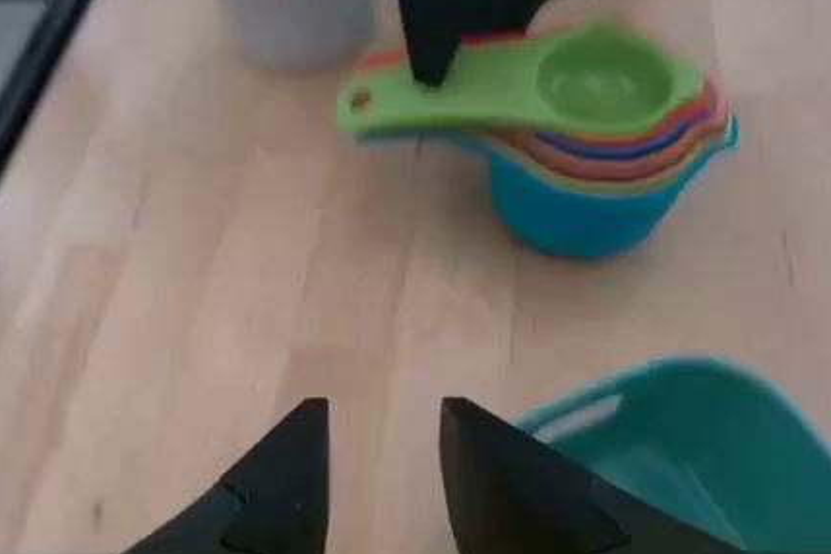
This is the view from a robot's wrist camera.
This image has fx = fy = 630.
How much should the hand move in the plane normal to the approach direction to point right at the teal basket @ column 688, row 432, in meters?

right by 0.112 / down by 0.056

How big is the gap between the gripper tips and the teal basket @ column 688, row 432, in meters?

0.157

